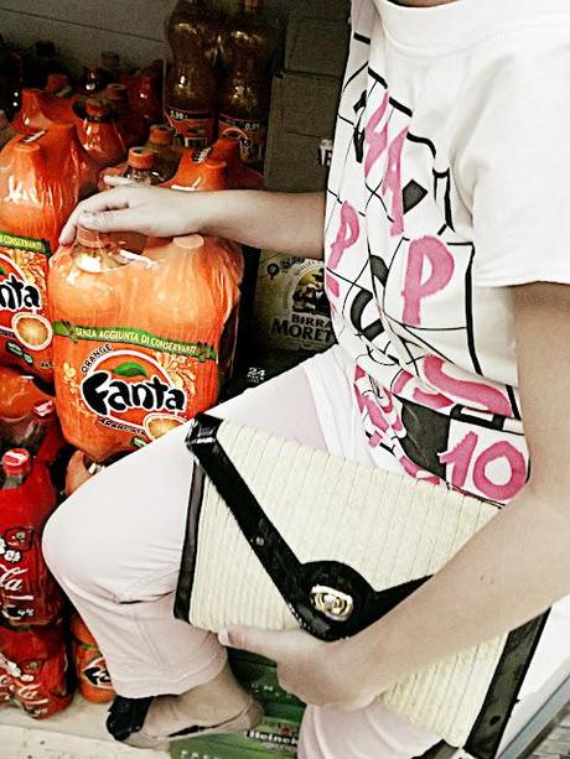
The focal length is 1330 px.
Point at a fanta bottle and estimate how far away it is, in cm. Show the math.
Position in the image: (139, 336)
Endpoints: (89, 455), (186, 237)
Size in pixels = √((186 − 89)² + (455 − 237)²) = 239 px
True size ≈ 30.4 cm
Distance from the camera = focal length × true size ÷ size in pixels = 1330 × 30.4 ÷ 239 = 169.2 cm
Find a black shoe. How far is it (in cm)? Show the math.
Position in the image: (127, 716)
Endpoints: (110, 733), (148, 696)
Size in pixels = √((148 − 110)² + (733 − 696)²) = 53 px
True size ≈ 7.3 cm
Distance from the camera = focal length × true size ÷ size in pixels = 1330 × 7.3 ÷ 53 = 183.2 cm
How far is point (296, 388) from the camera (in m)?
1.673
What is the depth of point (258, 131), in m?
2.036
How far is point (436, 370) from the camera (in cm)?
144.3
